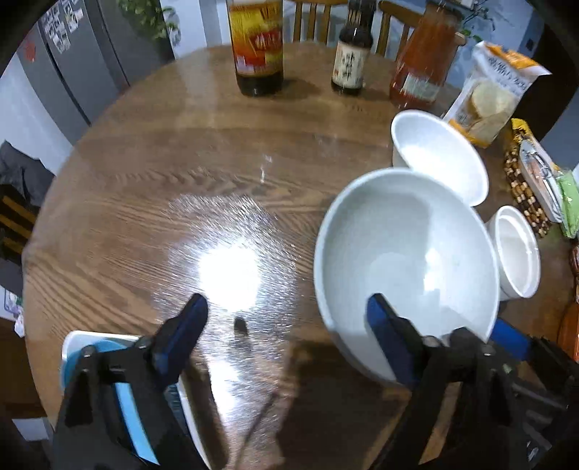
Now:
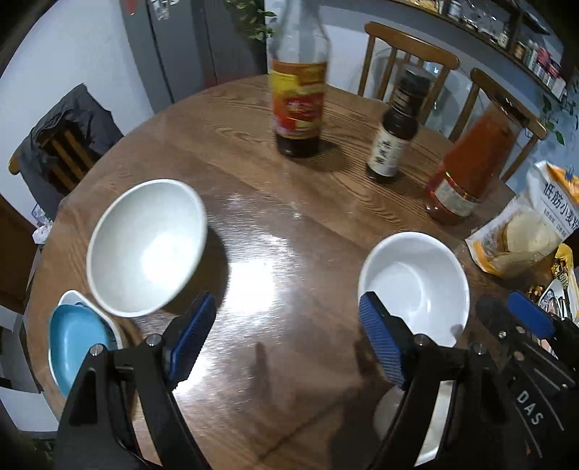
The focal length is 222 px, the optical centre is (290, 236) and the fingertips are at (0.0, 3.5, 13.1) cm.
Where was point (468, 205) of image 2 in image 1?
[434, 90]
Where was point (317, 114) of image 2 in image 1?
[279, 49]
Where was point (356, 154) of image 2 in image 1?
[318, 81]
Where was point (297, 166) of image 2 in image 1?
[270, 100]
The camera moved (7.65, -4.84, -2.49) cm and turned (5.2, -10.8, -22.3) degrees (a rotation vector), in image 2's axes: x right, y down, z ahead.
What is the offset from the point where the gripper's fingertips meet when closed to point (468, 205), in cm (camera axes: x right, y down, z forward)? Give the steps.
Match in image 1: (434, 90)
Lens distortion: too large to triangulate
Estimated depth ~ 19.4 cm
Right of the camera ~ 20.4 cm
Down from the camera ~ -3.5 cm
Offset = (right, down, depth) - fingertips = (20.4, -3.5, 19.4) - (0.0, 3.5, 13.1) = (20.4, -7.0, 6.3) cm
Between the fingers? no
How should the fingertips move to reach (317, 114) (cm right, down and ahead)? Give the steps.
Match in image 1: (279, 49)
Lens distortion: too large to triangulate
Estimated depth ~ 23.0 cm
Right of the camera ~ 3.1 cm
Down from the camera ~ -14.3 cm
Offset = (right, down, depth) - fingertips = (3.1, -14.3, 23.0) - (0.0, 3.5, 13.1) = (3.1, -17.8, 9.9) cm
Between the fingers? no
